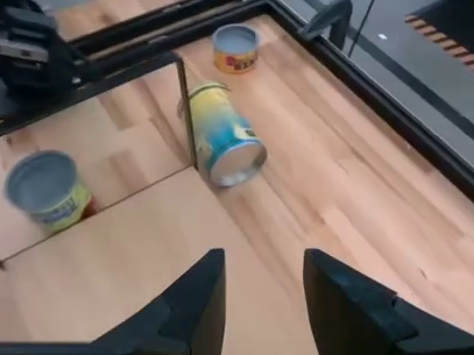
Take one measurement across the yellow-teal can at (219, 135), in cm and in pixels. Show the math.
Real span ~ 6.5 cm
Opposite edges: (194, 152), (245, 119)
Span in pixels = sqrt((245 - 194)**2 + (152 - 119)**2) = 61 px
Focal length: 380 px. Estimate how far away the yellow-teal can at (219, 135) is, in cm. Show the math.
Distance from the camera = focal length * real span / span in pixels = 380 * 6.5 / 61 = 40.5 cm
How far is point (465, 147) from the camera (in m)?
1.56
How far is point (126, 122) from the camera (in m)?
0.48
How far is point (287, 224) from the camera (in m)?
0.41
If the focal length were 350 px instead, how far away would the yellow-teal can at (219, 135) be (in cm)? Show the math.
Distance from the camera = focal length * real span / span in pixels = 350 * 6.5 / 61 = 37.3 cm
